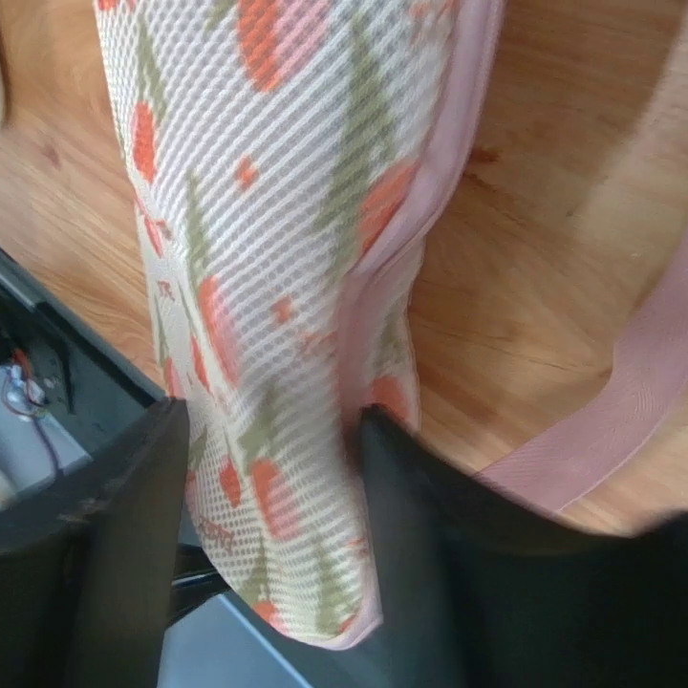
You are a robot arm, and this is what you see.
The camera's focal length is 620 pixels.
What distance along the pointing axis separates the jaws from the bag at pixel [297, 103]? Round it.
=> 2 cm
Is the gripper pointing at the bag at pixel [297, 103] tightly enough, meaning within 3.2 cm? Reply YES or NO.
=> NO
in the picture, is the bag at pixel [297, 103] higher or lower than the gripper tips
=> higher
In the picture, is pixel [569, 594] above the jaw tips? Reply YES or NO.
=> NO
